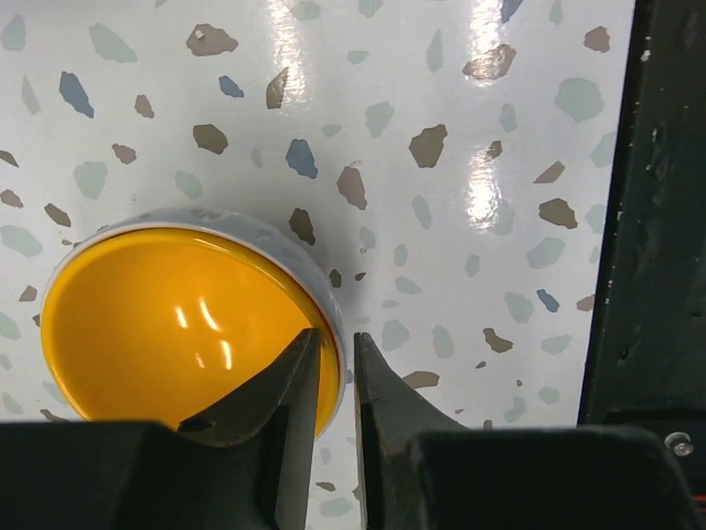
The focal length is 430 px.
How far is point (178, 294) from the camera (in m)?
0.184
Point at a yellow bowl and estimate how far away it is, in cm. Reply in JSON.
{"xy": [162, 317], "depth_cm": 18.6}
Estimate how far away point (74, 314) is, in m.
0.159
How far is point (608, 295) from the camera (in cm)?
21.3
